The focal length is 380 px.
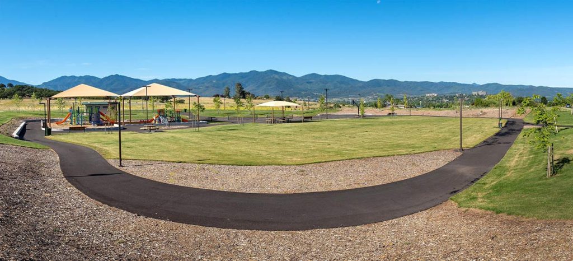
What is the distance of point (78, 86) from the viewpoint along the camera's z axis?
2228 inches

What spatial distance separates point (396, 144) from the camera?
35.4m

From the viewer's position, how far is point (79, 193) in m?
17.7

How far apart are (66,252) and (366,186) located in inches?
533

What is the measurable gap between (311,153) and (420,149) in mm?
9379

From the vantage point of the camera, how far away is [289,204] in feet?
54.0

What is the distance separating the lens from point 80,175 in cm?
2155

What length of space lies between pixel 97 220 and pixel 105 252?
10.8 feet

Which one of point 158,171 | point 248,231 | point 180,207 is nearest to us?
point 248,231

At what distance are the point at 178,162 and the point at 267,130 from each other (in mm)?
24477

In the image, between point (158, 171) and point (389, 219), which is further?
point (158, 171)

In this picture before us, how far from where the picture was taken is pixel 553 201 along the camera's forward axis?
46.5 feet

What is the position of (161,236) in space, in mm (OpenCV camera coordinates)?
(-4211, 3552, 12727)

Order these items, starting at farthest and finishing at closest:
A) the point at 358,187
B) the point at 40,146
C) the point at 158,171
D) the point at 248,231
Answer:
1. the point at 40,146
2. the point at 158,171
3. the point at 358,187
4. the point at 248,231

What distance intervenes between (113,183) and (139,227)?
7260 mm

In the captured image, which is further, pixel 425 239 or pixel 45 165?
pixel 45 165

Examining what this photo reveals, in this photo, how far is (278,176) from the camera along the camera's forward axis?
21.4m

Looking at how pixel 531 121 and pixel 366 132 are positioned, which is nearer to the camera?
pixel 366 132

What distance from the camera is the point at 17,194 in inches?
648

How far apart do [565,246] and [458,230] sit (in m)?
3.25

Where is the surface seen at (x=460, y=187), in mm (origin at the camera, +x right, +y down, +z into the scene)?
(8813, 2881, 19172)

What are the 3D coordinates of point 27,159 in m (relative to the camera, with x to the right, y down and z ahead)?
(-16.94, 1.92, 24.69)

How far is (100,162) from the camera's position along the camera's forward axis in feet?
84.0
